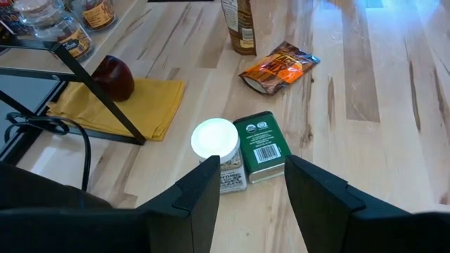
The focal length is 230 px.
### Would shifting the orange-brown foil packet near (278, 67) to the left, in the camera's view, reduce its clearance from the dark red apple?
yes

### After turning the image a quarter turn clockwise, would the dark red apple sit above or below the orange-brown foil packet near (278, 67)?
above

